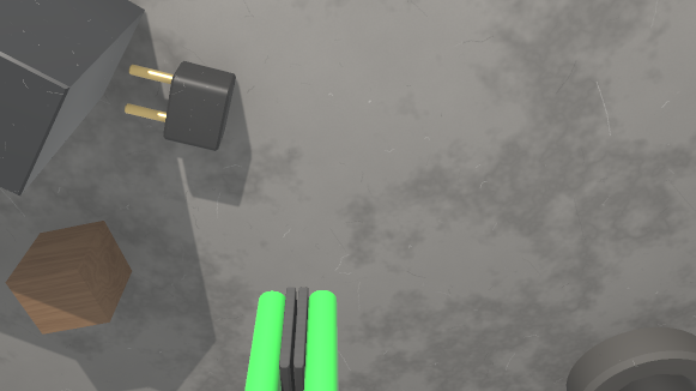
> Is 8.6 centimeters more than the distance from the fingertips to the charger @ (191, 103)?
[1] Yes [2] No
[2]
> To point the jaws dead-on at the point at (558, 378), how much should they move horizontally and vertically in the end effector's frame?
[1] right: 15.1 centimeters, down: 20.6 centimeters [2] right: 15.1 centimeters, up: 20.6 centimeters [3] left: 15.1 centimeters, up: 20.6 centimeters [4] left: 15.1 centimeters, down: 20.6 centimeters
[1]
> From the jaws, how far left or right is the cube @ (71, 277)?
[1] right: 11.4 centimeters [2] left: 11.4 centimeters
[2]
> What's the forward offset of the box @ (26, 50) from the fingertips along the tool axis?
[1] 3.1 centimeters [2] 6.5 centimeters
[2]
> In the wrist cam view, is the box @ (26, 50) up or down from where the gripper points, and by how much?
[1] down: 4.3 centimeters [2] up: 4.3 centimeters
[2]
